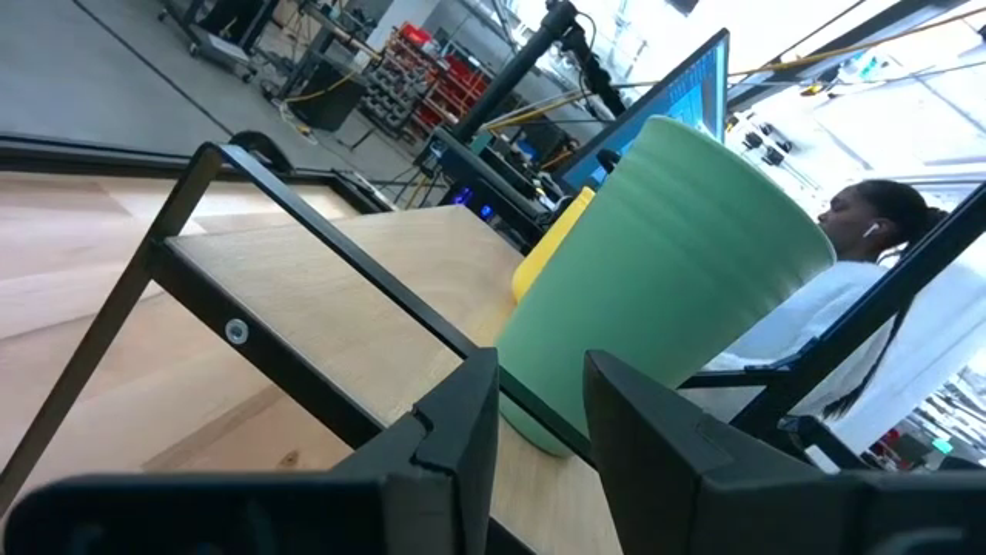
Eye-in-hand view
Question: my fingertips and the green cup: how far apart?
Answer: 8cm, roughly.

